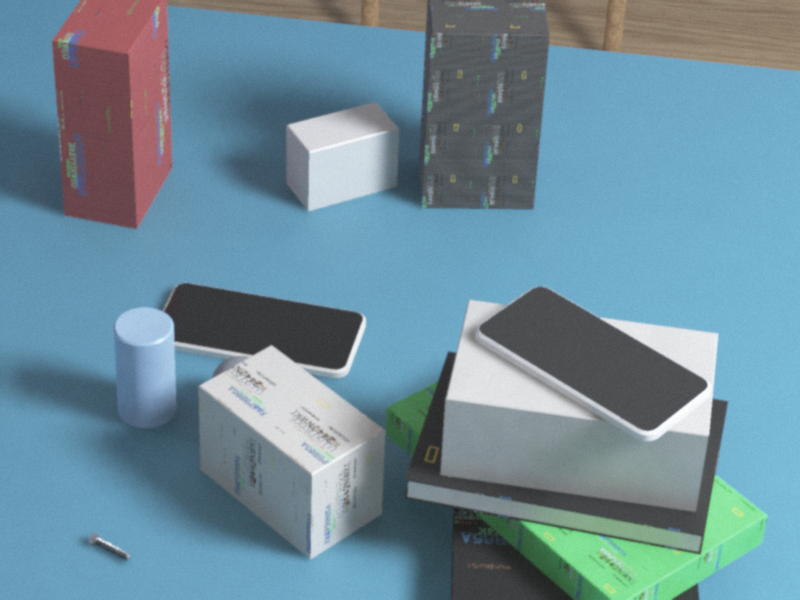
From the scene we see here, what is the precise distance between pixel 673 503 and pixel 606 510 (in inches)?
1.72

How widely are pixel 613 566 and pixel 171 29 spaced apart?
2.596ft

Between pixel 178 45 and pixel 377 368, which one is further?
pixel 178 45

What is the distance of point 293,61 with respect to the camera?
1982 millimetres

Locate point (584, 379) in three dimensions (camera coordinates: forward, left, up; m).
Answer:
(1.434, -0.119, -0.051)

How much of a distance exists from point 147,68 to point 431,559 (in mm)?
471

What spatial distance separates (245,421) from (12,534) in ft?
0.59

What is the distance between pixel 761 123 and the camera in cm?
193.4

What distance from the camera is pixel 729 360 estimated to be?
168.6 centimetres

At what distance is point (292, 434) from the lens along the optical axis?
4.878 feet

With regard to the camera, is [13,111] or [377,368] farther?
[13,111]

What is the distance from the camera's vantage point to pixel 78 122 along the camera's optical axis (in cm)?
173.1

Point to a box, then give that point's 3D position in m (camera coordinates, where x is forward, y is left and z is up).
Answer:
(342, 156), at (1.793, 0.046, 0.115)

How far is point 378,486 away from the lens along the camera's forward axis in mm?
1523

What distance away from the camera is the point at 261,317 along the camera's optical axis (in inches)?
66.61

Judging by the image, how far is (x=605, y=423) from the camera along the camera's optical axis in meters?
1.42

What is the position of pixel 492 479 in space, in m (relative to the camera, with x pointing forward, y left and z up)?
(1.465, -0.061, -0.118)
